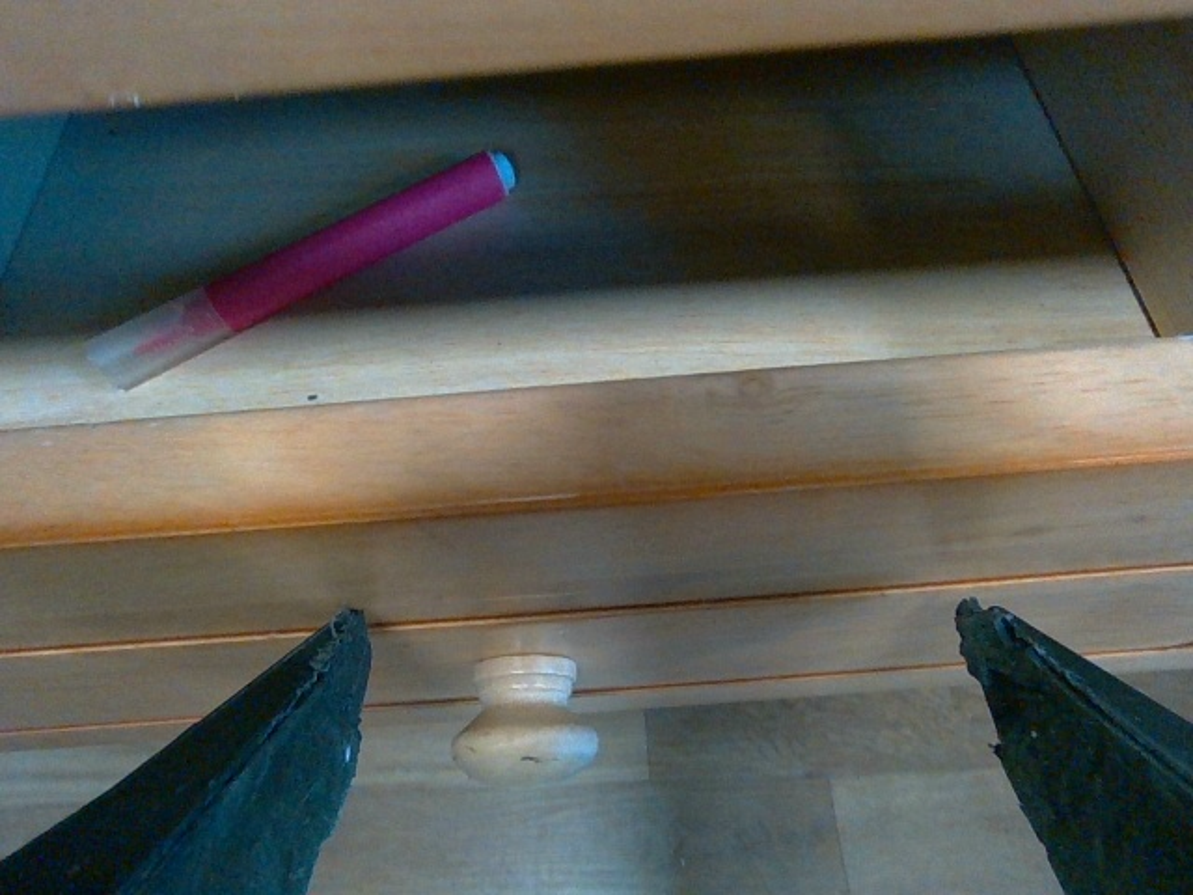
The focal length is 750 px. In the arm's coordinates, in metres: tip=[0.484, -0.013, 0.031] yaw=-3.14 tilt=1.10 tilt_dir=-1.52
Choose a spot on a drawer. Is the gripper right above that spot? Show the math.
Drawer: pixel (597, 450)
Where the gripper would land: (656, 623)
Error right in the image ≈ -0.005 m
Error up in the image ≈ 0.006 m
Image right, in the arm's axes = (cos(yaw), sin(yaw)) = (cos(-3.14), sin(-3.14)) = (-1.000, -0.002)
Image up, in the arm's axes = (-sin(yaw), cos(yaw)) = (0.002, -1.000)
Move = error right × image right + error up × image up = -0.005 × (-1.000, -0.002) + 0.006 × (0.002, -1.000) = (0.005, -0.006) m
Goal = tip + move = (0.484, -0.013) + (0.005, -0.006) = (0.489, -0.019) m
Distance to move = √(0.005² + (-0.006)²) = 0.008 m
Lined up (within 0.02 m)? 0.008 < 0.02, so yes
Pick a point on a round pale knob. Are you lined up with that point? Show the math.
Round pale knob: pixel (526, 716)
Where the gripper would land: (656, 623)
Error right in the image ≈ -0.020 m
Error up in the image ≈ -0.007 m
Image right, in the arm's axes = (cos(yaw), sin(yaw)) = (cos(-3.14), sin(-3.14)) = (-1.000, -0.002)
Image up, in the arm's axes = (-sin(yaw), cos(yaw)) = (0.002, -1.000)
Move = error right × image right + error up × image up = -0.020 × (-1.000, -0.002) + (-0.007) × (0.002, -1.000) = (0.020, 0.007) m
Goal = tip + move = (0.484, -0.013) + (0.020, 0.007) = (0.504, -0.006) m
Distance to move = √(0.020² + 0.007²) = 0.021 m
Lined up (within 0.02 m)? 0.021 ≥ 0.02, so no
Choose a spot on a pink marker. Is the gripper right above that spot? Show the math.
Pink marker: pixel (308, 267)
Where the gripper would land: (656, 623)
Error right in the image ≈ -0.093 m
Error up in the image ≈ 0.118 m
Image right, in the arm's axes = (cos(yaw), sin(yaw)) = (cos(-3.14), sin(-3.14)) = (-1.000, -0.002)
Image up, in the arm's axes = (-sin(yaw), cos(yaw)) = (0.002, -1.000)
Move = error right × image right + error up × image up = -0.093 × (-1.000, -0.002) + 0.118 × (0.002, -1.000) = (0.093, -0.118) m
Goal = tip + move = (0.484, -0.013) + (0.093, -0.118) = (0.577, -0.131) m
Distance to move = √(0.093² + (-0.118)²) = 0.150 m
Lined up (within 0.02 m)? 0.150 ≥ 0.02, so no
